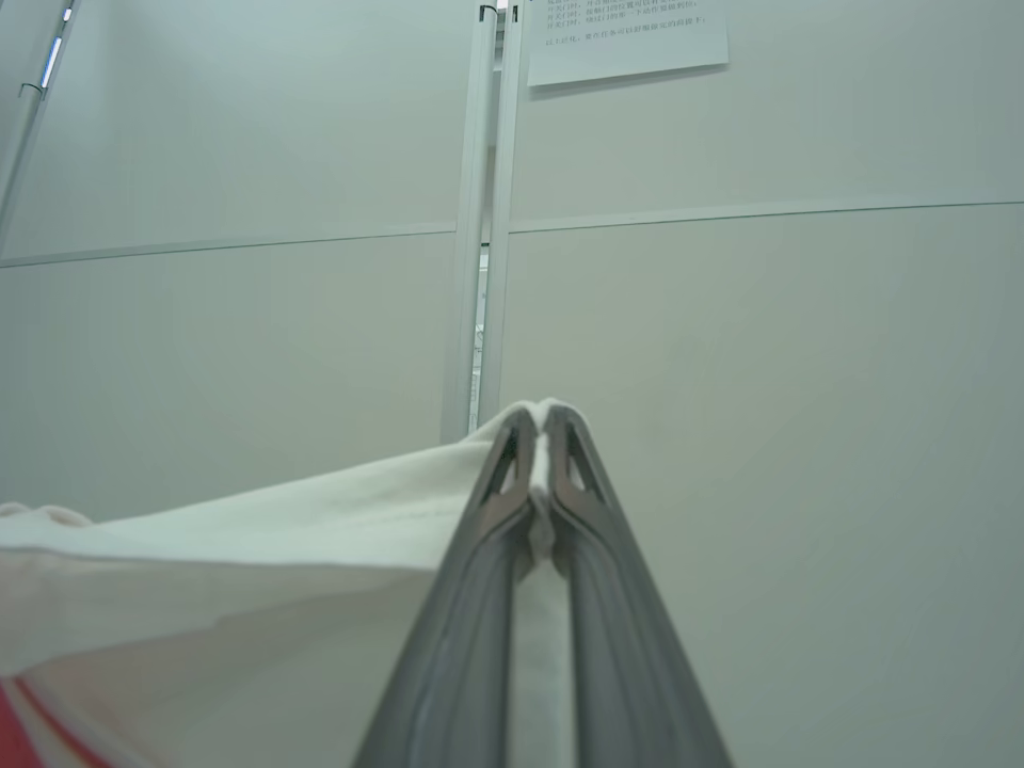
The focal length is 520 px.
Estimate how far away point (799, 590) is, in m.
0.490
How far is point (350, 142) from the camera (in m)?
0.737
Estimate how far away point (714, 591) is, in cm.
49.9
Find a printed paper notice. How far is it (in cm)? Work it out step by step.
Location: (626, 37)
Edge pixels: (528, 44), (728, 44)
Size in pixels = 728 - 528 = 200 px
Physical size ≈ 24.6 cm
Distance from the camera = focal length × physical size / size in pixels = 520 × 24.6 / 200 = 64.0 cm
